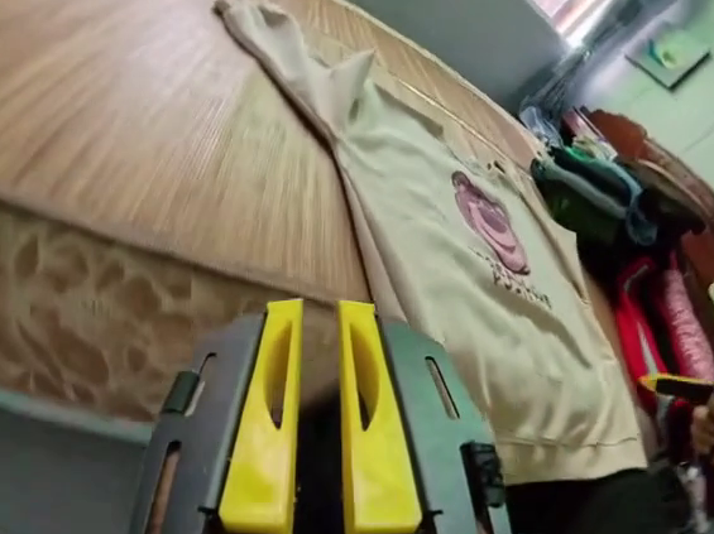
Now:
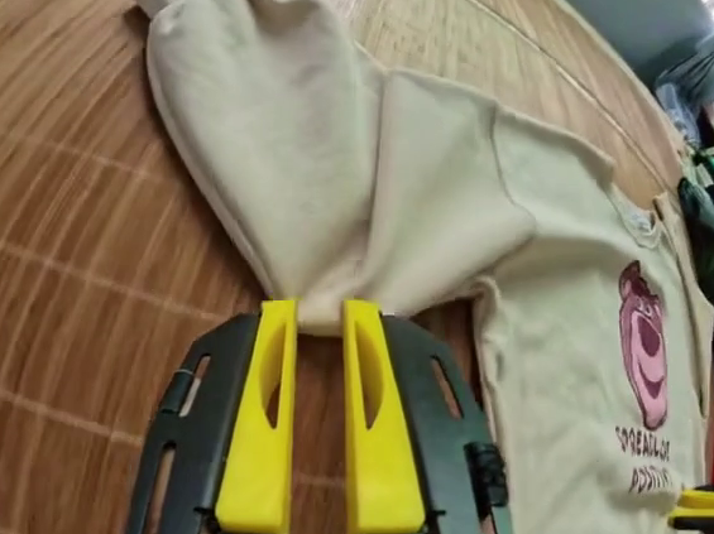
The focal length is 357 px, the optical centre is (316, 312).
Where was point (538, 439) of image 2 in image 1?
[385, 242]
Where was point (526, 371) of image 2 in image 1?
[363, 204]
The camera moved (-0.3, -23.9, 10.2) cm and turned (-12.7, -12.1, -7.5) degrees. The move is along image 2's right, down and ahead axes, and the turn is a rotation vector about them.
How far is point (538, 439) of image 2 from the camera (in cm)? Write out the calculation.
In image 1: (385, 242)
Lens distortion: too large to triangulate
Depth: about 23.2 cm
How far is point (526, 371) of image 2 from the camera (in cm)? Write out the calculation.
In image 1: (363, 204)
Lens distortion: too large to triangulate
Depth: about 24.1 cm
